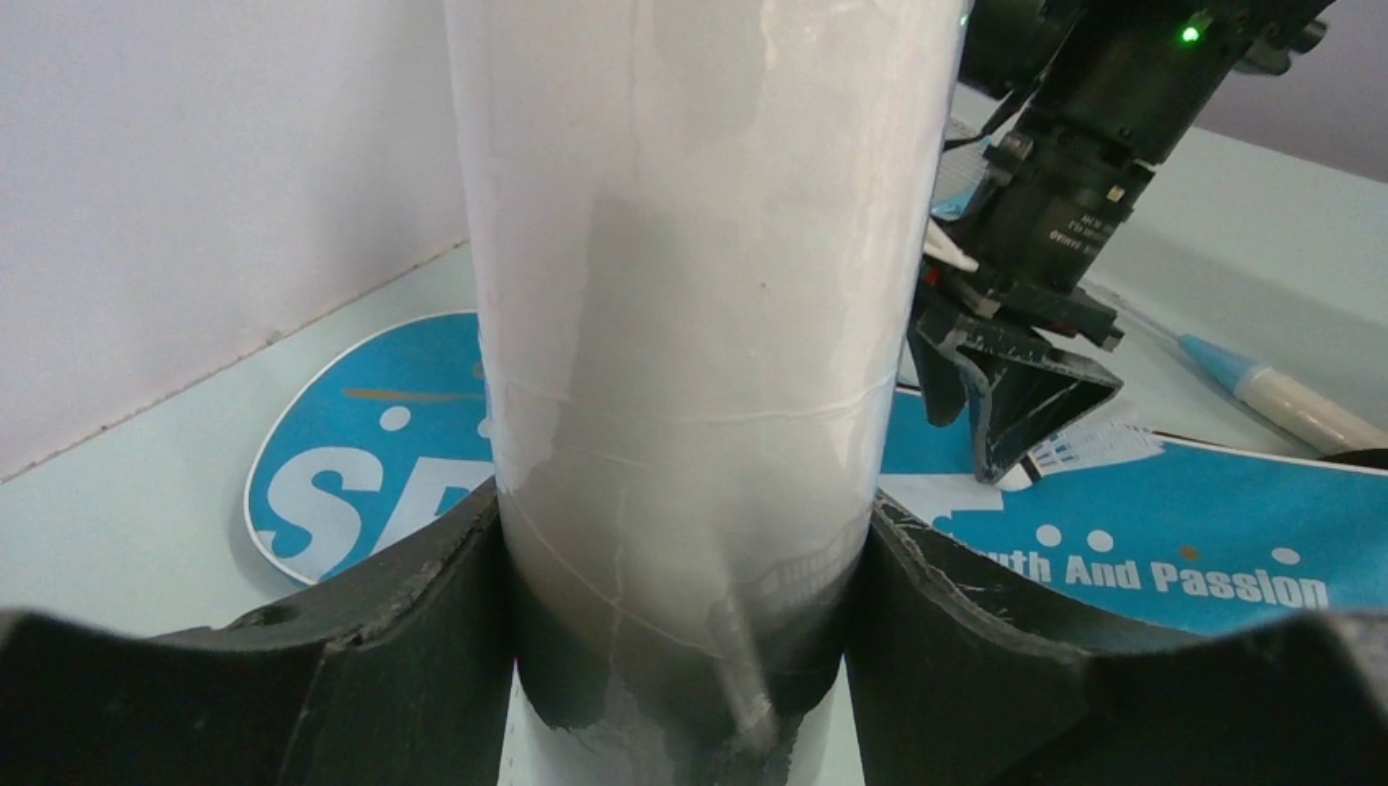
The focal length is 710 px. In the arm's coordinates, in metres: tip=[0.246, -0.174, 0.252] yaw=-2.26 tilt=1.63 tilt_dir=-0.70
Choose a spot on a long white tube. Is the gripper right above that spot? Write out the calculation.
Long white tube: pixel (701, 135)
Spot straight below the gripper: (761, 784)
Offset right in the picture ≈ 0.014 m (measured in the arm's xy plane; from this camera angle, the point appears left of the landing spot)
Offset up in the picture ≈ -0.023 m (measured in the arm's xy plane; from this camera angle, the point appears above the landing spot)
Picture right, in the arm's axes = (cos(yaw), sin(yaw)) = (cos(-2.26), sin(-2.26)) = (-0.636, -0.772)
Picture up, in the arm's axes = (-sin(yaw), cos(yaw)) = (0.772, -0.636)
Move = offset right × picture right + offset up × picture up = 0.014 × (-0.636, -0.772) + (-0.023) × (0.772, -0.636) = (-0.027, 0.004) m
Goal = tip + move = (0.246, -0.174) + (-0.027, 0.004) = (0.219, -0.170) m
Length of the move = √((-0.027)² + 0.004²) = 0.027 m
Lined up (within 0.02 m)? 0.027 ≥ 0.02, so no
